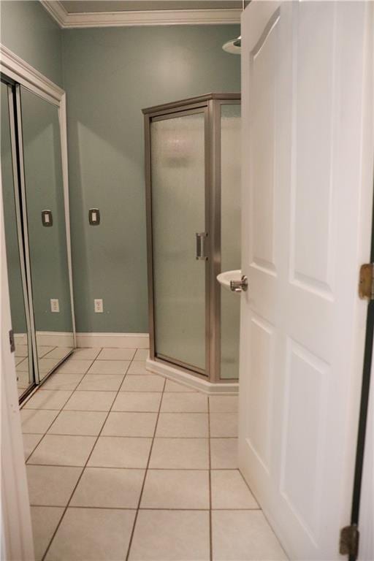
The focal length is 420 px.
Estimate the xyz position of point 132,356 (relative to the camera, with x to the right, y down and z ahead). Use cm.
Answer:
(-45, 63, 348)

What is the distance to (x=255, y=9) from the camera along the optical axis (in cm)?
155

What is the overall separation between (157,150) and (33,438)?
1956mm

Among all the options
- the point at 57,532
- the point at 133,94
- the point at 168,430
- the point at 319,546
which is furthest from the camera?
the point at 133,94

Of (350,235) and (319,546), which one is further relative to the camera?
(319,546)

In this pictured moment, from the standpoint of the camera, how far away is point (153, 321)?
10.3 ft

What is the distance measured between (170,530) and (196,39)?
3290 millimetres

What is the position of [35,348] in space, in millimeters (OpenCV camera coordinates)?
(-1037, 467, 2881)

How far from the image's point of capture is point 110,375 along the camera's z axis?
3104mm

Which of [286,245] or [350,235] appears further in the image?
[286,245]

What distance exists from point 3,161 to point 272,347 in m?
1.94

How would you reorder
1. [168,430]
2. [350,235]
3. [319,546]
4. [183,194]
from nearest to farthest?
1. [350,235]
2. [319,546]
3. [168,430]
4. [183,194]

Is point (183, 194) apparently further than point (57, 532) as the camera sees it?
Yes

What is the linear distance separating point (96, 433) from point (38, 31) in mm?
2682

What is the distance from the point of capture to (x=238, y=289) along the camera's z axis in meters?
1.81

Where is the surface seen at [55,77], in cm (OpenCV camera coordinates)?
(-100, -154, 320)

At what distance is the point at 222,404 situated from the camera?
2.64 metres

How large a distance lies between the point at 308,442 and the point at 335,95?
98cm

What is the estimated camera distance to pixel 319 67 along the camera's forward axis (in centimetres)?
111

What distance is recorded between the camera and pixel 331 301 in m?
1.11

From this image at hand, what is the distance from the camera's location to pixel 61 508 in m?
1.75

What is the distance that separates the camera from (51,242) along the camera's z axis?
3111 mm

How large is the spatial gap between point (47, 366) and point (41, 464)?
1.12 m
